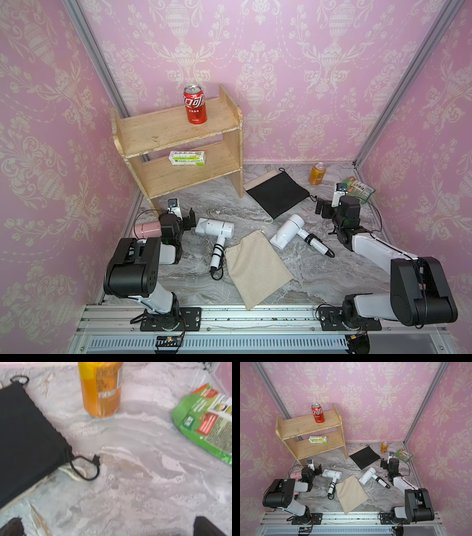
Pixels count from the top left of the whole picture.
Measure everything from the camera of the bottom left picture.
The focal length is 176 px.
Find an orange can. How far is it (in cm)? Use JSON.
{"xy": [100, 374], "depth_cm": 23.0}
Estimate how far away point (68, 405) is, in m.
0.32
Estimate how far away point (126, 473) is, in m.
0.25
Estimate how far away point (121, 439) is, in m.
0.28
